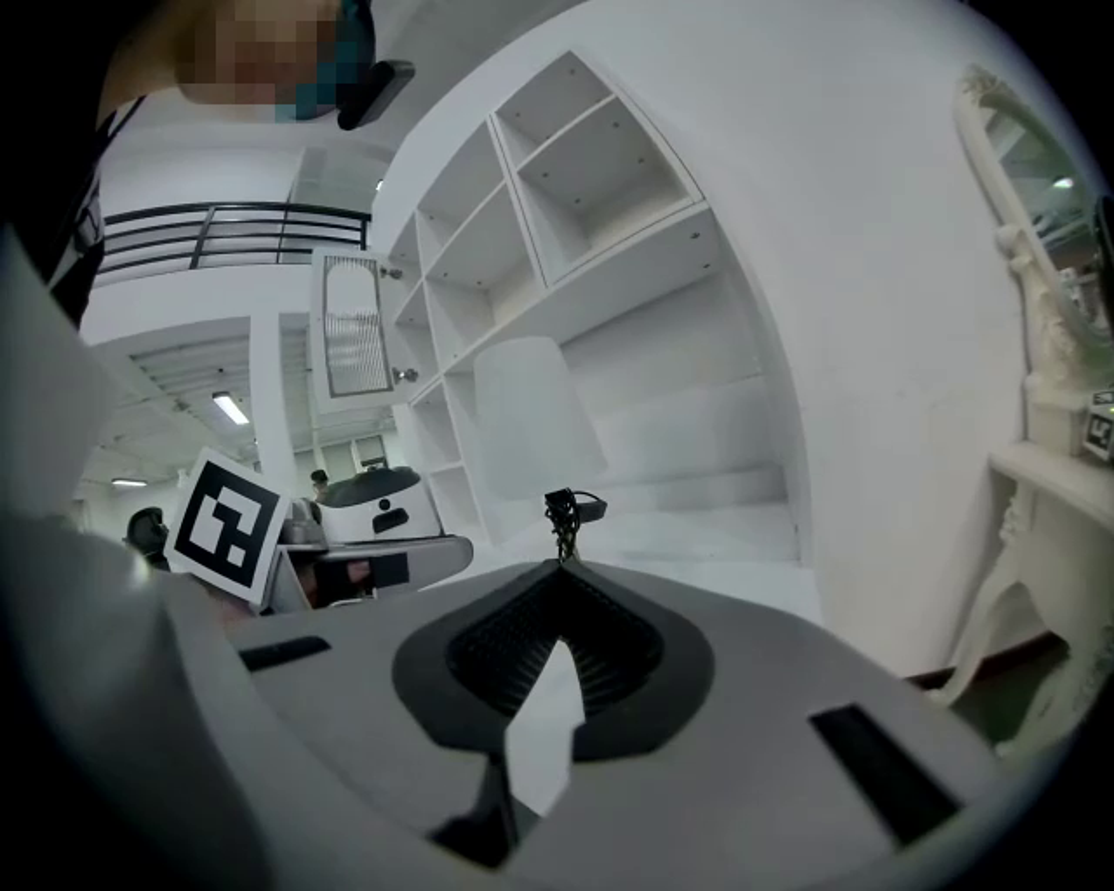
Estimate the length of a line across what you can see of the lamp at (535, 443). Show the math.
Physical size ≈ 25.8 cm
Edges: (496, 345), (574, 539)
Size in pixels = sqrt((574 - 496)^2 + (539 - 345)^2) = 209 px
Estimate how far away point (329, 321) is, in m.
0.675
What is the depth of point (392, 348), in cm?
83.8
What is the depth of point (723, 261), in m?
0.400
